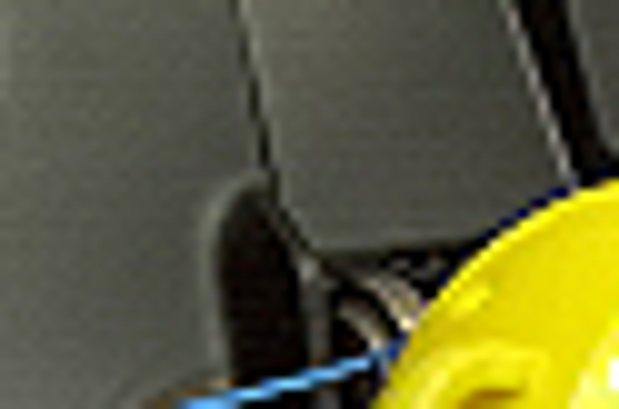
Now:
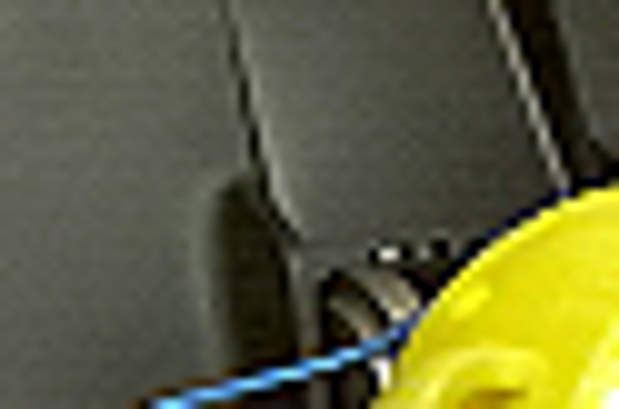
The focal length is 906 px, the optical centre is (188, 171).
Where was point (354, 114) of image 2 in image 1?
[363, 118]
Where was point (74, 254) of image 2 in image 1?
[83, 261]
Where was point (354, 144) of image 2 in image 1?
[362, 148]
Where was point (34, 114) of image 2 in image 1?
[44, 120]
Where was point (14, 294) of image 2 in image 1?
[24, 301]
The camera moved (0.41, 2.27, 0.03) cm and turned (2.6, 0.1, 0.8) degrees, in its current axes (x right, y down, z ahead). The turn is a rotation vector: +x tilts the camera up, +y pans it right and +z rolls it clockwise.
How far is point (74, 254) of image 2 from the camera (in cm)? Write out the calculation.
Match in image 1: (83, 261)
Lens distortion: small
Without the rotation = (83, 261) rotated by (-2.6, -0.1, -0.8) degrees = (82, 304)
Parallax in y = 304 - 254 = 50 px
Pixels from centre = 304 - 171 = 133 px
Depth = (focal length * move down - pixels from centre * move ahead) / parallax = (906 * 2.27 - 133 * 0.03) / 50 = (2056.62 - 3.99) / 50 = 2052.63 / 50 = 41.1 cm
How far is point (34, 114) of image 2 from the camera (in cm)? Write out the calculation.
Match in image 1: (44, 120)
Lens distortion: small
Without the rotation = (44, 120) rotated by (-2.6, -0.1, -0.8) degrees = (42, 163)
Parallax in y = 163 - 114 = 49 px
Pixels from centre = 163 - 171 = -8 px
Depth = (focal length * move down - pixels from centre * move ahead) / parallax = (906 * 2.27 - (-8) * 0.03) / 49 = (2056.62 - (-0.24)) / 49 = 2056.86 / 49 = 42.0 cm
